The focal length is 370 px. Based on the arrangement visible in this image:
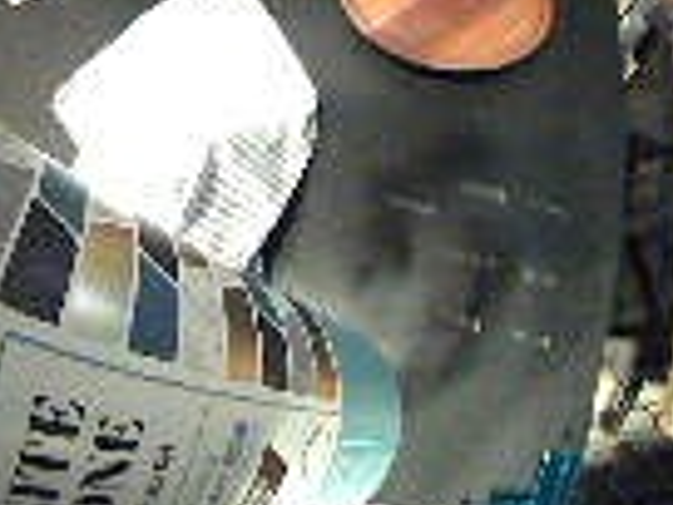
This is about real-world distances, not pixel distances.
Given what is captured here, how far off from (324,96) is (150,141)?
0.676 ft

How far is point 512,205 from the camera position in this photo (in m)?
0.366

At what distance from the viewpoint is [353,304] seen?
14.53 inches

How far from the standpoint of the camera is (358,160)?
0.387 metres

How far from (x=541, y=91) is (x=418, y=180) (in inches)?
7.62

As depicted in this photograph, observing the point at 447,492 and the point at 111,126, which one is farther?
the point at 111,126

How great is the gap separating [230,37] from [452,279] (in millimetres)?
384

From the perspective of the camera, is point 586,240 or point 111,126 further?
point 111,126

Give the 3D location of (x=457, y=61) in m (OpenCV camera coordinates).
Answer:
(0.127, -0.201, 0.352)

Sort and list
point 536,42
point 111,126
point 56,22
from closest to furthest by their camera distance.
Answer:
point 536,42
point 111,126
point 56,22

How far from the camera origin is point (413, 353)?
0.359 metres

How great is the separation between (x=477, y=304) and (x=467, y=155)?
6.19 inches

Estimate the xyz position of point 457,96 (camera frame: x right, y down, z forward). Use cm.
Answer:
(13.6, -17.5, 38.6)

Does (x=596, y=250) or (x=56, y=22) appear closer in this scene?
(x=596, y=250)

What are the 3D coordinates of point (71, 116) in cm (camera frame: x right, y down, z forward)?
(-34.7, -17.3, 40.5)

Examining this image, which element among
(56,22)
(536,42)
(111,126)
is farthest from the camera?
(56,22)

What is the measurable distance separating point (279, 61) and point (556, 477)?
0.571 meters

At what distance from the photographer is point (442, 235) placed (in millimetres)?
369

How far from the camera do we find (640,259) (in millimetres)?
974

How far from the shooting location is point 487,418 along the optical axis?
0.345 metres

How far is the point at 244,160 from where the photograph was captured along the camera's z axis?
0.336 meters

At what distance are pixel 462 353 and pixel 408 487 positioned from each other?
152 millimetres

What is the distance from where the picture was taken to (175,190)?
0.334 metres
